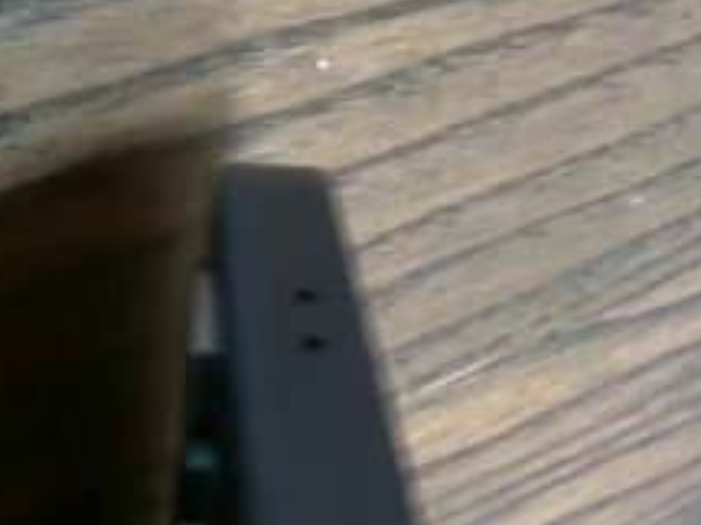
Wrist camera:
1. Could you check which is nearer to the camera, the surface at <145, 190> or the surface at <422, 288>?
The nearer to the camera, of the surface at <145, 190> and the surface at <422, 288>, is the surface at <145, 190>.
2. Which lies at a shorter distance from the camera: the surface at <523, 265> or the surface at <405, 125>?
When the surface at <523, 265> and the surface at <405, 125> are compared by distance to the camera, the closer is the surface at <405, 125>.
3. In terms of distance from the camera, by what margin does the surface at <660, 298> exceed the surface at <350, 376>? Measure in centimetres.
The depth gap between the surface at <350, 376> and the farther surface at <660, 298> is 8.5cm.
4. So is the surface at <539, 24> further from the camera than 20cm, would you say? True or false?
false
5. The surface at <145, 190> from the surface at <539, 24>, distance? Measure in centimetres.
The surface at <145, 190> and the surface at <539, 24> are 4.4cm apart.
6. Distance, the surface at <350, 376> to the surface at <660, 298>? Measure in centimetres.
A straight line from the surface at <350, 376> to the surface at <660, 298> would be 9.4cm long.
